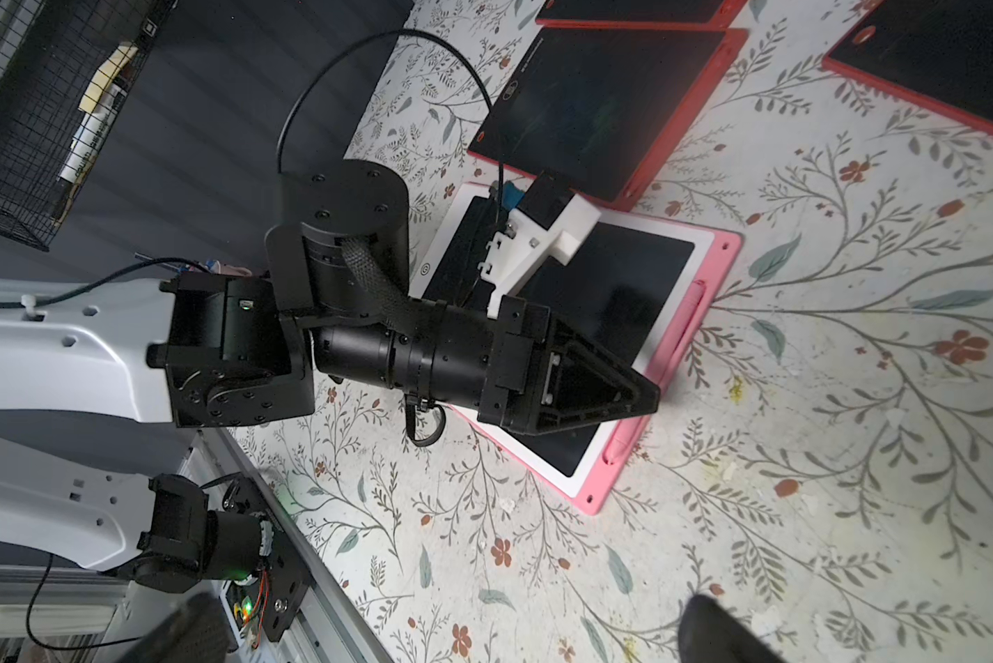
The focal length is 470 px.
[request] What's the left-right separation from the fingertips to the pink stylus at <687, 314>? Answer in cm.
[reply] Maybe 14.5 centimeters to the right.
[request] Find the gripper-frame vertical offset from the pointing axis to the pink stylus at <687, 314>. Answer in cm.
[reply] Shift 2.3 centimeters down.
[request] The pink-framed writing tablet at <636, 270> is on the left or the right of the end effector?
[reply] I'm going with right.
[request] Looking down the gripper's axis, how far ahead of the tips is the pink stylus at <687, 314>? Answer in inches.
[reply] It's 8.4 inches.
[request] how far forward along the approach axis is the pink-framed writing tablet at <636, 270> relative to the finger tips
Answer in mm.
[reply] 257 millimeters from the fingertips.
